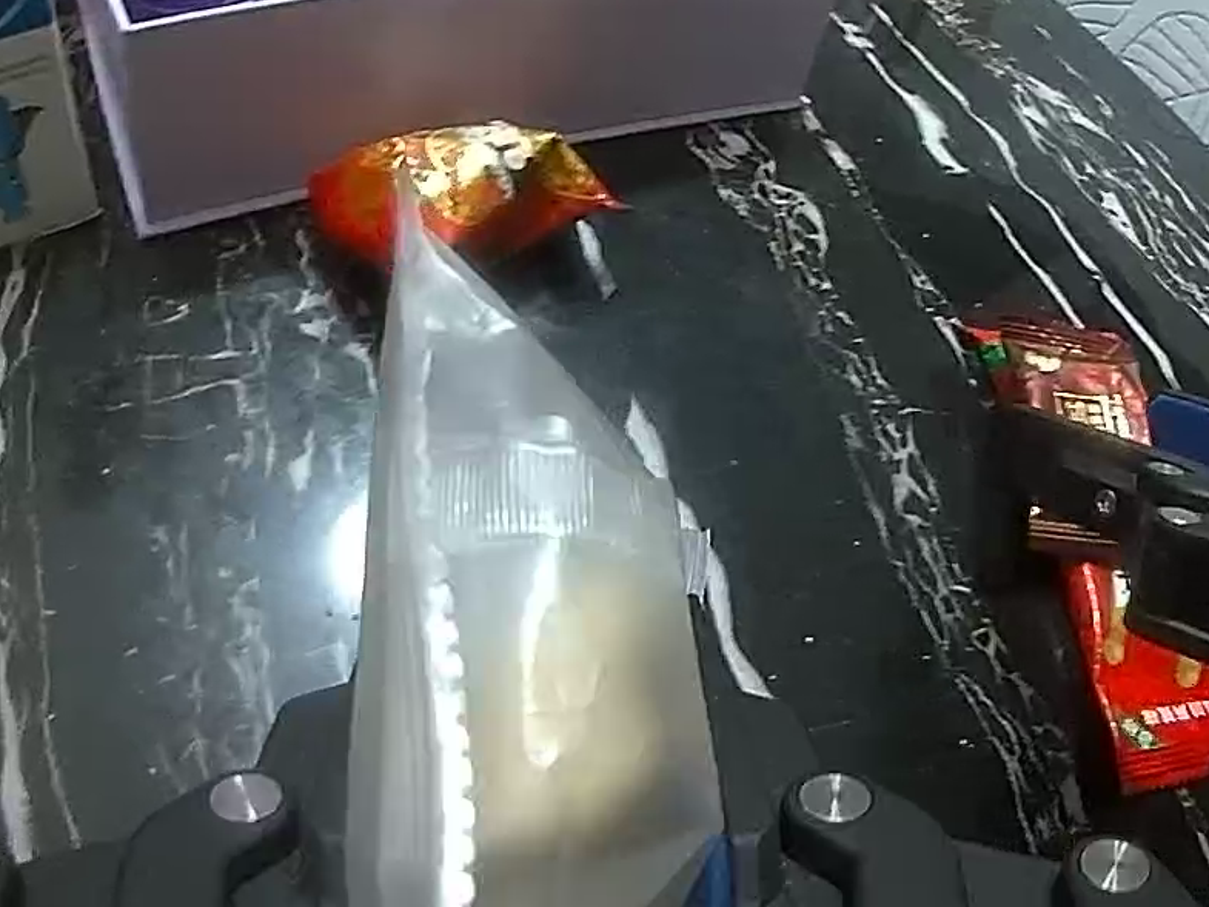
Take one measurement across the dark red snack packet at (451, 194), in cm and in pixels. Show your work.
True size ≈ 6.8 cm
Edge pixels: (314, 211), (597, 177)
Size in the image = sqrt((597 - 314)^2 + (211 - 177)^2) = 285 px
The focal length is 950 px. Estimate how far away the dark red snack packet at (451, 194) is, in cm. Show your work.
Distance from the camera = focal length * true size / size in the image = 950 * 6.8 / 285 = 22.7 cm
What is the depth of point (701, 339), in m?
0.23
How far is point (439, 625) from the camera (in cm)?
7.4
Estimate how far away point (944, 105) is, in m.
0.34
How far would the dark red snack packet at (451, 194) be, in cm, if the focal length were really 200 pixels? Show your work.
Distance from the camera = focal length * true size / size in the image = 200 * 6.8 / 285 = 4.8 cm
